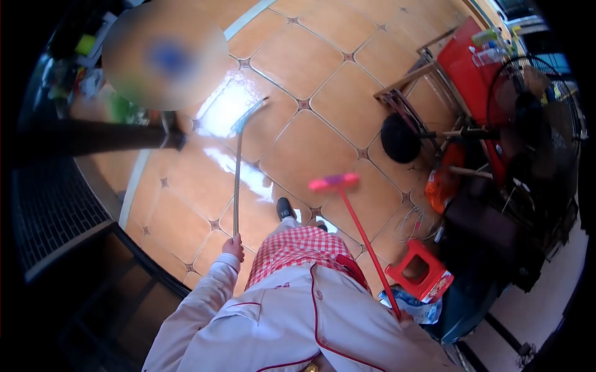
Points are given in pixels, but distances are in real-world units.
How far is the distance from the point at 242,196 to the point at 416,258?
1513 mm

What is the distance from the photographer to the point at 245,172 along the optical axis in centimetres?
127.8

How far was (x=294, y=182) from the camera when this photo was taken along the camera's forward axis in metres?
1.22

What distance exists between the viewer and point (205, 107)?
114.4 centimetres

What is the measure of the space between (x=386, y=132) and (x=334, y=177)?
49.9cm

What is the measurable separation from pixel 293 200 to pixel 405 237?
0.95 m

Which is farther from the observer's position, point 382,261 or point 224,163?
point 382,261

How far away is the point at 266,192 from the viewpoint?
1247 mm

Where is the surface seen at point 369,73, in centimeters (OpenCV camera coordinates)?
(46.3, -78.8, 109.1)

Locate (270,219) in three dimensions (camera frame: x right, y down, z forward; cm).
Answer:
(-20.8, 21.2, 124.5)

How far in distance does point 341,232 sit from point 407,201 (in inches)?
22.31

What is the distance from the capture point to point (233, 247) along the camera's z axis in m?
0.50

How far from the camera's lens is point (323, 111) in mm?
1168

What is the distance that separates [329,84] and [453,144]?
3.499 ft

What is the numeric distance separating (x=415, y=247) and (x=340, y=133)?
42.29 inches

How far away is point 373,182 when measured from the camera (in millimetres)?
1265

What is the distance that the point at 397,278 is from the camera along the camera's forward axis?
130.6cm

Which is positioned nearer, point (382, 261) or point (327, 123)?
point (327, 123)

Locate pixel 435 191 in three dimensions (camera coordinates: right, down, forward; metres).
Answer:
(1.003, 0.035, 1.187)

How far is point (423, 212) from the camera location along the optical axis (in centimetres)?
133.9
